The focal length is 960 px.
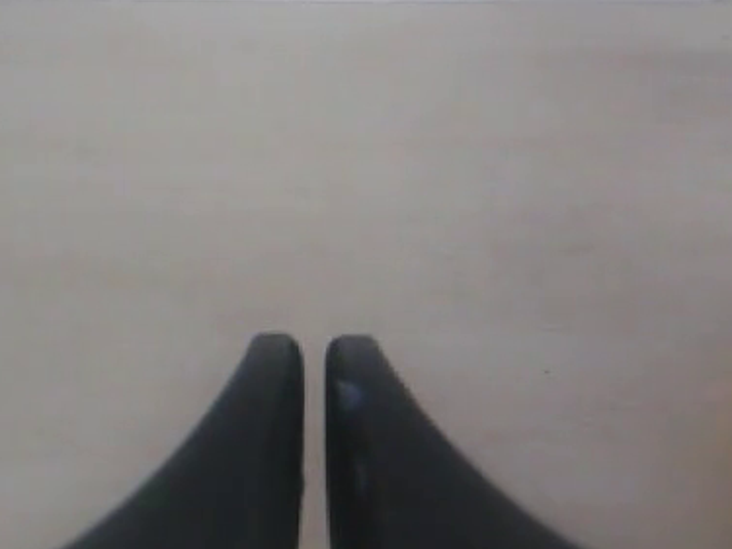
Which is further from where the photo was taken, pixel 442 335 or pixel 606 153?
pixel 606 153

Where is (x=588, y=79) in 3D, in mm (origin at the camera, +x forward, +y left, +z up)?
(585, -136, 119)

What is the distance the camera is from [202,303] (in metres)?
0.401

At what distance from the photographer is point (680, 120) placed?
21.64 inches

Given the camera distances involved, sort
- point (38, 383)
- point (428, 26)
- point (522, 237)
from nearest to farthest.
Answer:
point (38, 383)
point (522, 237)
point (428, 26)

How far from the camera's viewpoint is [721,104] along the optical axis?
0.568 meters

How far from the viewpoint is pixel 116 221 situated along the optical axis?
44.4 centimetres

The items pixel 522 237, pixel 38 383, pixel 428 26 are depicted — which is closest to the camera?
pixel 38 383

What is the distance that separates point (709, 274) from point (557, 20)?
280mm

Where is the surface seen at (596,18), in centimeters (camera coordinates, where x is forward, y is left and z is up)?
(66.1, -15.9, 17.7)

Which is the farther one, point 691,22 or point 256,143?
point 691,22

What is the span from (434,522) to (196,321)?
0.323 meters

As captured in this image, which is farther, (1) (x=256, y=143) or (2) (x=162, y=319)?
(1) (x=256, y=143)

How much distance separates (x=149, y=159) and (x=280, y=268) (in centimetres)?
11.4

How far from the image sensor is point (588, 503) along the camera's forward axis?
1.096ft

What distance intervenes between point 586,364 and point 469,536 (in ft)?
1.053

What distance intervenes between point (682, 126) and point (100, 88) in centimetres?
33.2

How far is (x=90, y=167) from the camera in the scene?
480 mm

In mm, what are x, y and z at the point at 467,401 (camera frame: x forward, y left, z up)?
(366, -38, -47)

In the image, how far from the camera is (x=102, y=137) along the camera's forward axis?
50.3 cm

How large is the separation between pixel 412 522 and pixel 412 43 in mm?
564

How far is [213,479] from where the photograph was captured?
8.5 cm

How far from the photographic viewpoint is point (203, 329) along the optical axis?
0.389 m
